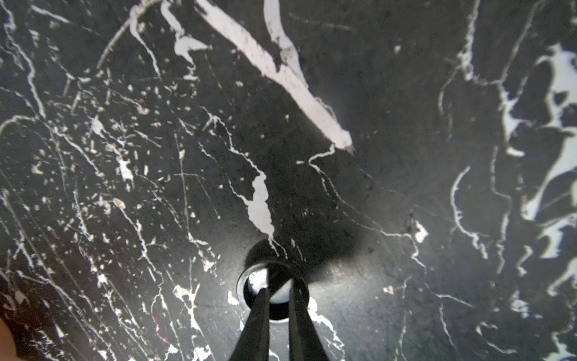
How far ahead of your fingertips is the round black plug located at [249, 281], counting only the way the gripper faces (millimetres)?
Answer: 10
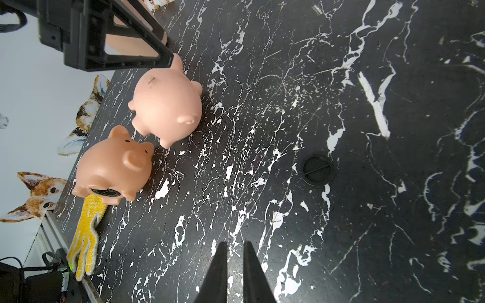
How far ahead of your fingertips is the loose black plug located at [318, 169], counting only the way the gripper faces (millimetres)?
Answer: 104
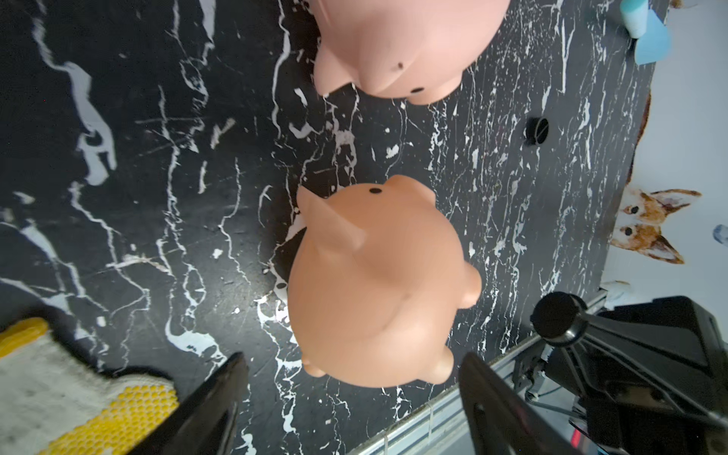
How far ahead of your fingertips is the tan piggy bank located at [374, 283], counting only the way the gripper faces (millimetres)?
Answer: 31
